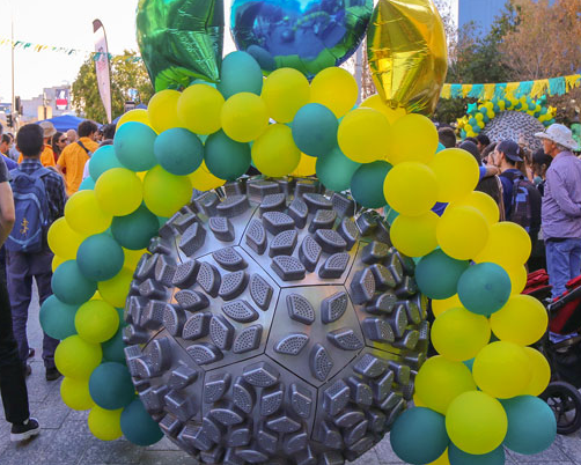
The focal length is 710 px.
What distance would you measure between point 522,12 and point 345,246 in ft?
125

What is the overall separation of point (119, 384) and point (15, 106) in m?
54.9

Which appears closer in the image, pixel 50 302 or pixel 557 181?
pixel 50 302

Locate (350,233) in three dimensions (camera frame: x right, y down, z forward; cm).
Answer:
(28, 0, 329)

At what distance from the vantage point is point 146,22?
137 inches

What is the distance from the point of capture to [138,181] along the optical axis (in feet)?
11.7

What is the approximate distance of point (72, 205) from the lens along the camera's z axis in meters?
3.66

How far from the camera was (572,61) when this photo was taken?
35.5m

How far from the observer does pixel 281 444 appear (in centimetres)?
317

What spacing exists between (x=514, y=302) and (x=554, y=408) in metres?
1.72

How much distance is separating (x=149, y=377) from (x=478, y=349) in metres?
1.56

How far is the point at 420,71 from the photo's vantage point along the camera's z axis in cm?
332

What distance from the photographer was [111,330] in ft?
12.4

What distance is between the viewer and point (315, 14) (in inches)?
139

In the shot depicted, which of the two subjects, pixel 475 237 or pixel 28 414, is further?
pixel 28 414

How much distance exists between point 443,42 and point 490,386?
167 centimetres

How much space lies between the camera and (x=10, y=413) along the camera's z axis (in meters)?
4.32

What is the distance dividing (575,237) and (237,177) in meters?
4.16

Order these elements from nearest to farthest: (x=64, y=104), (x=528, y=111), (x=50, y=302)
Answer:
1. (x=50, y=302)
2. (x=528, y=111)
3. (x=64, y=104)

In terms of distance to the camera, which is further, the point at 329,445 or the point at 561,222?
the point at 561,222

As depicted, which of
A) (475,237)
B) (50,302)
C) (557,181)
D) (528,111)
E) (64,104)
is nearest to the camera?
(475,237)

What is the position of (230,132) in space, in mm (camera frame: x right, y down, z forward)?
(-280, -470, 3310)

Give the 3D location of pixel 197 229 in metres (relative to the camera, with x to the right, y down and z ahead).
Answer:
(-0.44, -0.01, 3.33)
